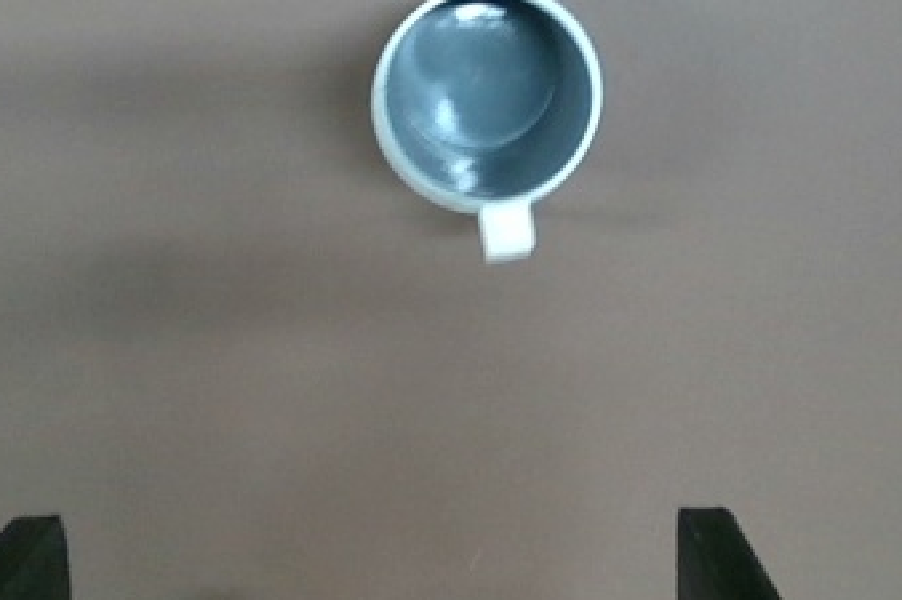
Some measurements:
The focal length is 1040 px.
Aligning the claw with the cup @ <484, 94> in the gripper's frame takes 3.3 centimetres right and 5.1 centimetres up.
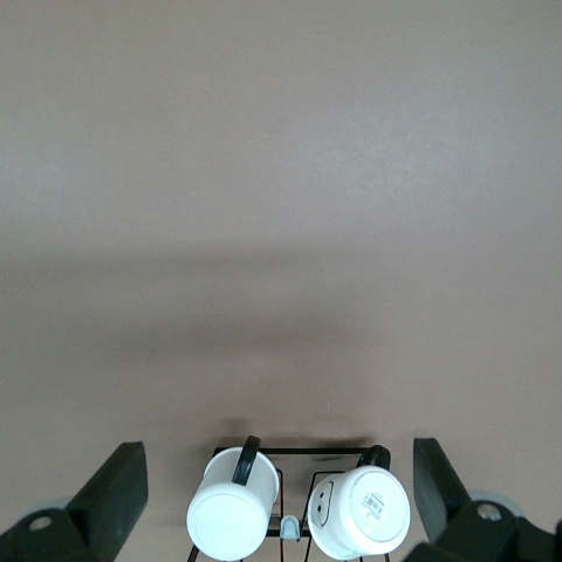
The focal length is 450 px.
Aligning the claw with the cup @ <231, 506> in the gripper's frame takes 6.8 centimetres left and 20.4 centimetres down.
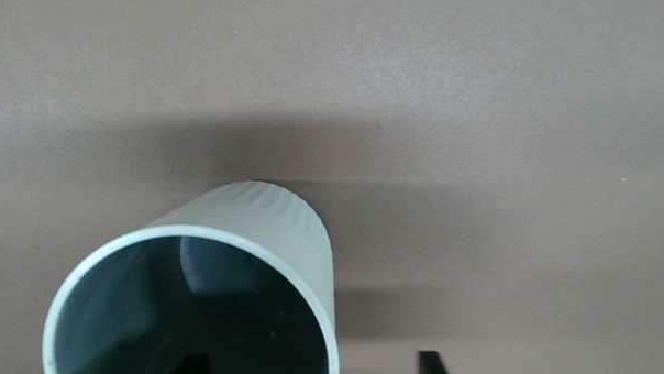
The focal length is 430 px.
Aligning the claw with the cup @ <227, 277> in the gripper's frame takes 4.5 centimetres left and 2.1 centimetres up.
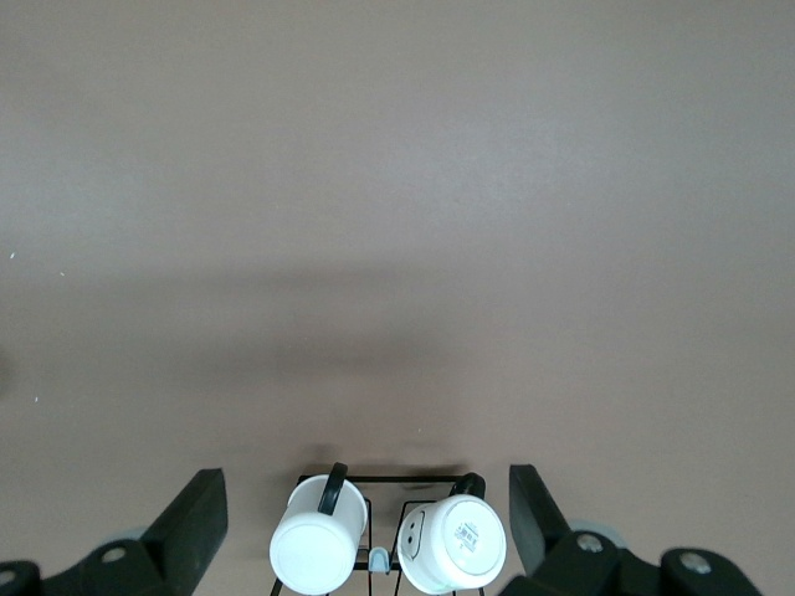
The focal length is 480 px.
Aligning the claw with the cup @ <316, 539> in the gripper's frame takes 6.9 centimetres left and 20.7 centimetres down.
